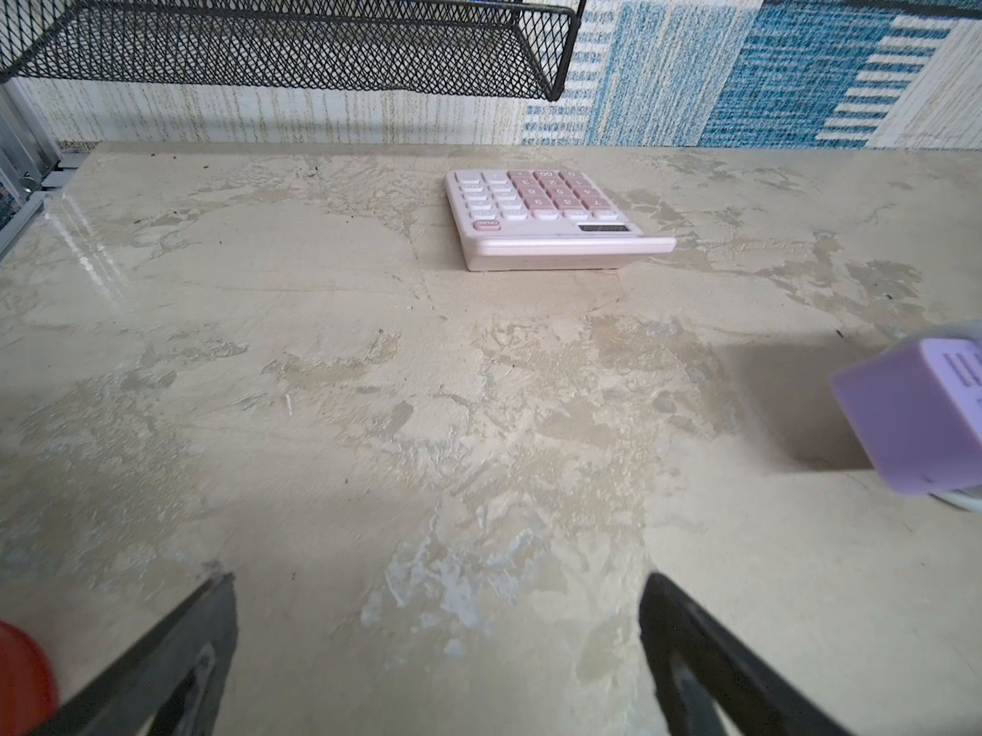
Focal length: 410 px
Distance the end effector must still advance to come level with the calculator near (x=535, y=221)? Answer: 8.3 inches along the approach axis.
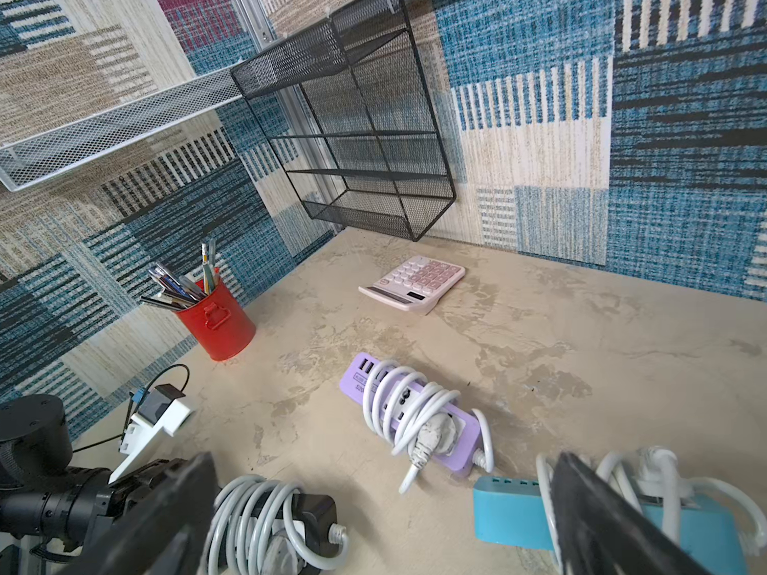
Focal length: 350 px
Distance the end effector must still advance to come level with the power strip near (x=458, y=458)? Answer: 6.0 inches along the approach axis.
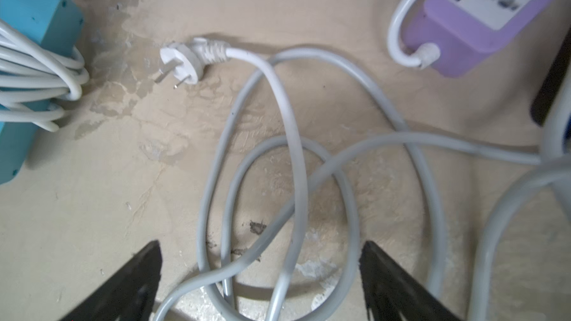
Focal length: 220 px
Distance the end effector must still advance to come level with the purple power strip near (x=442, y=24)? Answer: 3.2 inches along the approach axis.
